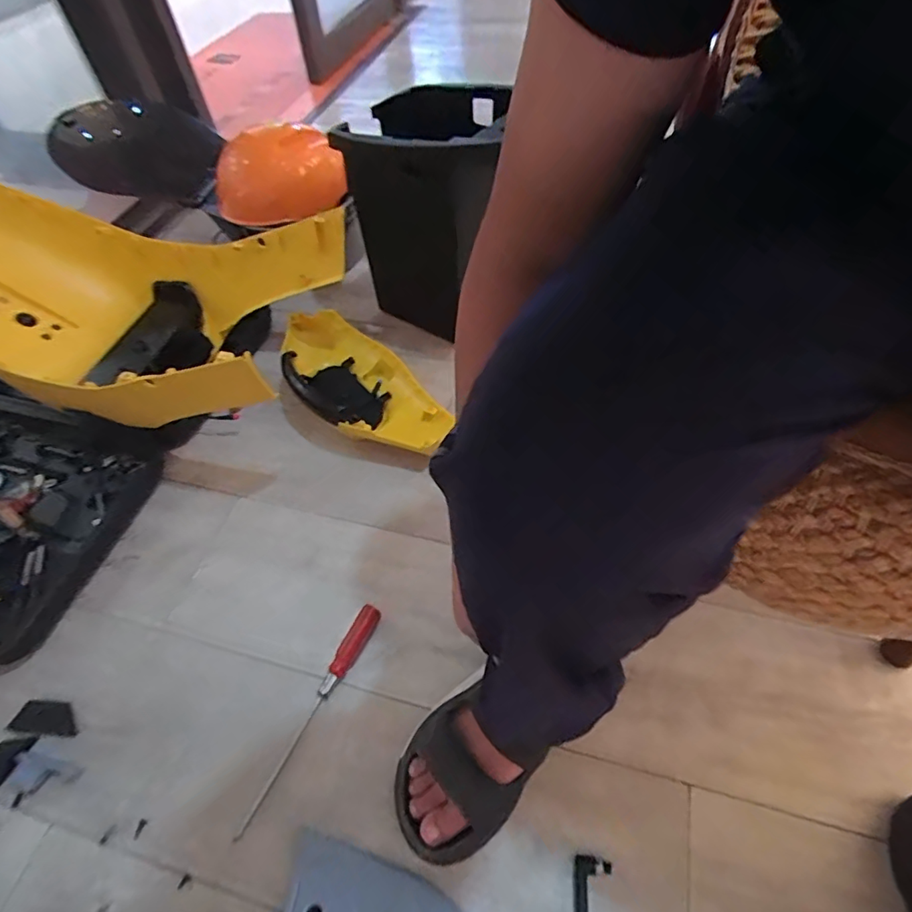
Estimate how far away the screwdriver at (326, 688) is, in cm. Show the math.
Edges: (375, 607), (238, 840)
Real span parallel to the image plane ≈ 29.7 cm
Span in the image = √((375 - 238)² + (840 - 607)²) = 270 px
Focal length ≈ 530 px
Depth = focal length · real span / span in the image = 530 · 29.7 / 270 = 58.3 cm
